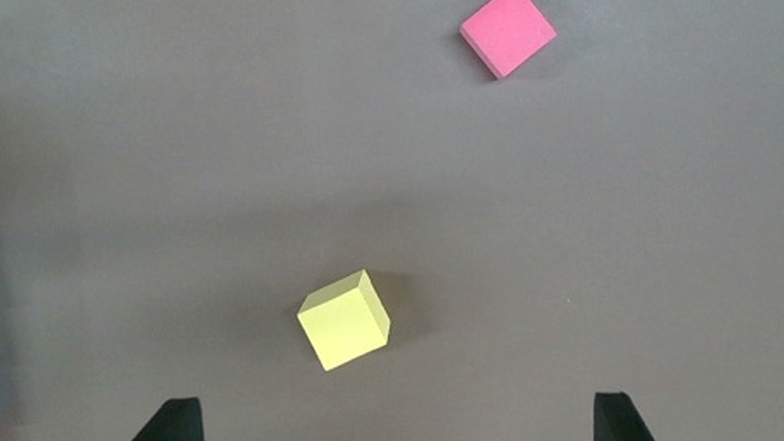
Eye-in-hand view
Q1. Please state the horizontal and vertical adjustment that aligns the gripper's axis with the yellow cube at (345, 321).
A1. Move the gripper 7.3 cm left and 13.1 cm down.

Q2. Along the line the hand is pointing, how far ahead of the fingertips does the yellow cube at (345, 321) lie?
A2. The yellow cube at (345, 321) is 42.3 cm ahead.

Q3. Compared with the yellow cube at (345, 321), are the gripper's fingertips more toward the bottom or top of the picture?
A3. The gripper's fingertips are closer to the bottom edge than the yellow cube at (345, 321).

